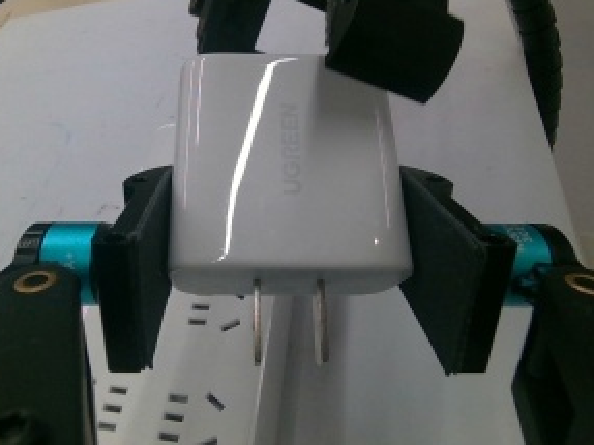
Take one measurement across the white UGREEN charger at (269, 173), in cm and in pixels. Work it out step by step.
Real span ≈ 4.1 cm
Opposite edges: (174, 173), (398, 173)
Span in the image = 398 - 174 = 224 px
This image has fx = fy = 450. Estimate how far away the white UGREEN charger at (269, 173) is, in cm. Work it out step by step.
Depth = focal length * real span / span in the image = 450 * 4.1 / 224 = 8.2 cm
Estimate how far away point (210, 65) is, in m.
0.09
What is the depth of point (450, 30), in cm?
9.0
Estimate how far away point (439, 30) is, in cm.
9.0
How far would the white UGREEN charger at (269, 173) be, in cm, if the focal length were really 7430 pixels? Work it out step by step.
Depth = focal length * real span / span in the image = 7430 * 4.1 / 224 = 136.0 cm
